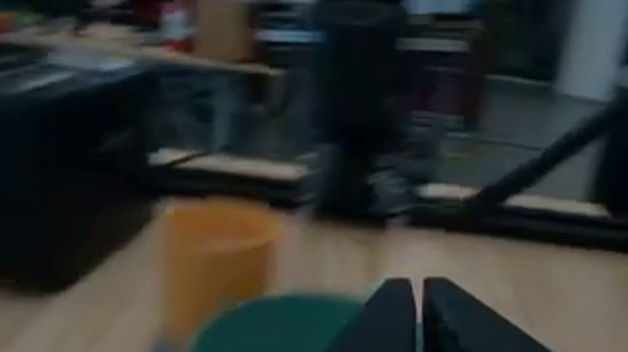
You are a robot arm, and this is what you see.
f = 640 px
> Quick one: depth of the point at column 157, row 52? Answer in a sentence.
The point at column 157, row 52 appears at a camera distance of 2.847 m.
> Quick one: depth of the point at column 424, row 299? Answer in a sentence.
The point at column 424, row 299 appears at a camera distance of 0.099 m.
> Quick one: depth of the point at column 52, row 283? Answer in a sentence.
The point at column 52, row 283 appears at a camera distance of 0.534 m.
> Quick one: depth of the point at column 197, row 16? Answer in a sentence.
The point at column 197, row 16 appears at a camera distance of 2.860 m.
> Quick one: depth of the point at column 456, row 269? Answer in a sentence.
The point at column 456, row 269 appears at a camera distance of 0.662 m.
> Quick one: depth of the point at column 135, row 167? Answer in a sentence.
The point at column 135, row 167 appears at a camera distance of 0.648 m.
